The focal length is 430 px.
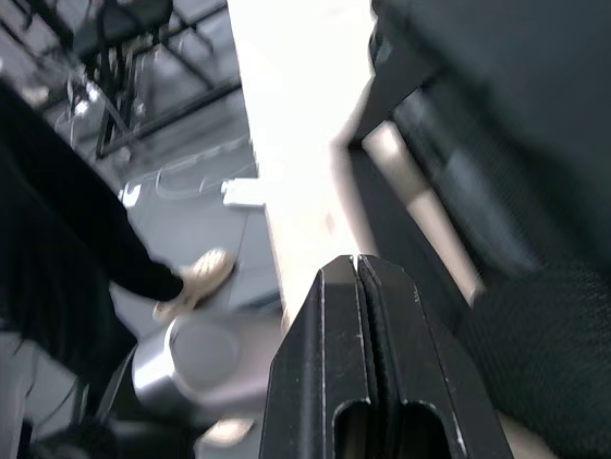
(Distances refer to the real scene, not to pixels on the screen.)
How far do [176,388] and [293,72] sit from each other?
0.257 metres

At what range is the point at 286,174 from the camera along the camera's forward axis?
23.4 cm

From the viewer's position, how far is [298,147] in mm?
245

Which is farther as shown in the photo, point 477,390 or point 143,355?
point 143,355

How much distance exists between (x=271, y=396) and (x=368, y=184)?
0.333ft

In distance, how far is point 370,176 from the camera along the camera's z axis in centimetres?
15.3

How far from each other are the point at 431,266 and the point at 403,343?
0.202ft

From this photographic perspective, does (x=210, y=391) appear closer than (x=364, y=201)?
No

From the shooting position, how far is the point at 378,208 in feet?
0.463

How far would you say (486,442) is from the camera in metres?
0.055

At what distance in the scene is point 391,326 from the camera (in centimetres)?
6.8

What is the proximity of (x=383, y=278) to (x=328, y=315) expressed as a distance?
15 mm

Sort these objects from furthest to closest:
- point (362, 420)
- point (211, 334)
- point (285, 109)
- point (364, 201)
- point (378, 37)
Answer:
1. point (211, 334)
2. point (285, 109)
3. point (378, 37)
4. point (364, 201)
5. point (362, 420)

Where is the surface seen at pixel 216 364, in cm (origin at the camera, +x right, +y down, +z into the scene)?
(-7.6, 11.6, 36.7)

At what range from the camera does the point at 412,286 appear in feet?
0.254

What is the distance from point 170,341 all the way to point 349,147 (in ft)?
0.850

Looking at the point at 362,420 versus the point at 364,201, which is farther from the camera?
the point at 364,201

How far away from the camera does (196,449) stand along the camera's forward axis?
33.5 centimetres

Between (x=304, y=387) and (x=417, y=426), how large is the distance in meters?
0.017

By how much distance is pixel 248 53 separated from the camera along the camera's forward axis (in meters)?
0.346

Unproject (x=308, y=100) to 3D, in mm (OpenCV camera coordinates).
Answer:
(2, -81, 271)

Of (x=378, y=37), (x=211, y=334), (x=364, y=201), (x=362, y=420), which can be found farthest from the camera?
(x=211, y=334)

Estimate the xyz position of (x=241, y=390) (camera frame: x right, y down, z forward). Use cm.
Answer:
(-5.6, 14.0, 37.1)
